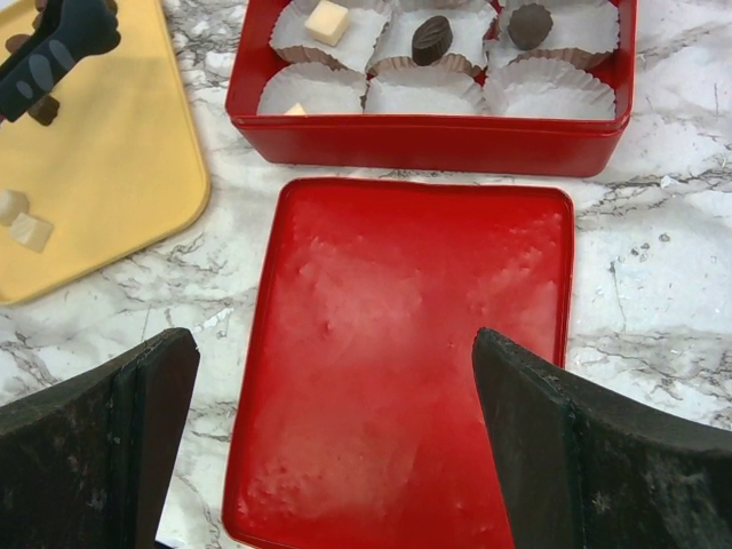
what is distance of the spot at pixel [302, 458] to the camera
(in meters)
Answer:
Approximately 0.32m.
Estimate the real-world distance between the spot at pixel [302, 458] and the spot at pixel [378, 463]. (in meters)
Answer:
Approximately 0.05m.
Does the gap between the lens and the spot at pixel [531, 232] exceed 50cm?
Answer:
No.
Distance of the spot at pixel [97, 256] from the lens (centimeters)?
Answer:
Approximately 40cm.
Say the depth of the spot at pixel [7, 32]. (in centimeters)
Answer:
Approximately 48cm.
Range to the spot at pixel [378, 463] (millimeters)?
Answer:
Approximately 311mm.
